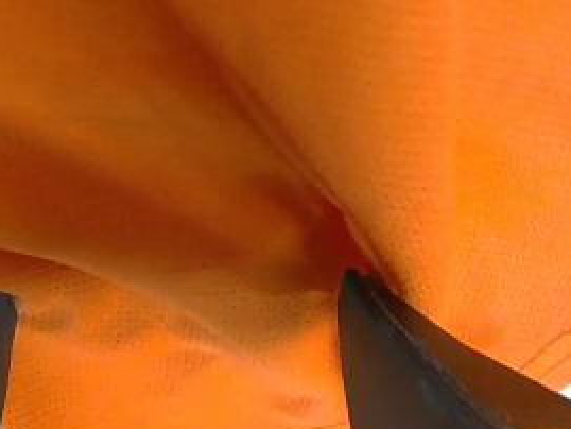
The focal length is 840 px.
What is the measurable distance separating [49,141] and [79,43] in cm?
1.8

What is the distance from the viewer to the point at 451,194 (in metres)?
0.14

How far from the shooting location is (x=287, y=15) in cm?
11.4

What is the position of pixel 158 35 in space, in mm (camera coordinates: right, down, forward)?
(-18, -26, 118)

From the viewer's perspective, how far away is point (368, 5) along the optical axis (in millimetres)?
114

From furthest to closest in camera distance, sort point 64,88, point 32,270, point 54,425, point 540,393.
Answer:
point 54,425
point 32,270
point 64,88
point 540,393

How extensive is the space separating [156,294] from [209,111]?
36 mm

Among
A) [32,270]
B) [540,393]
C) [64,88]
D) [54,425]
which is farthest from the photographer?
[54,425]

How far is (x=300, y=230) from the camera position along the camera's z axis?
147 millimetres

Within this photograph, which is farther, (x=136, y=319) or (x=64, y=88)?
(x=136, y=319)

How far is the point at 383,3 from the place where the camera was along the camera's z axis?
0.374 ft

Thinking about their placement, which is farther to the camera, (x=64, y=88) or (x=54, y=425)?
(x=54, y=425)

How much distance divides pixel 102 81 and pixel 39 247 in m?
0.03

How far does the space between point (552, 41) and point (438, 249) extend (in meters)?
0.04

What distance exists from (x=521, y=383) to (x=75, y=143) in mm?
72

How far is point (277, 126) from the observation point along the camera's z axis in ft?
0.42

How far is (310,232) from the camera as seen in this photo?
0.15 m

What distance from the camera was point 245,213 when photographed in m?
0.14

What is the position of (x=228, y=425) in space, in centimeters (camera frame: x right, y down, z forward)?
(-1.3, 4.6, 18.1)

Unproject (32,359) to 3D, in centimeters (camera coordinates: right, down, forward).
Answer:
(-4.7, 2.7, 15.3)

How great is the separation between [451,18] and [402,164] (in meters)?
0.02

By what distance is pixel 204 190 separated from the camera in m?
0.14

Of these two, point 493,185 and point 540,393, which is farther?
point 493,185
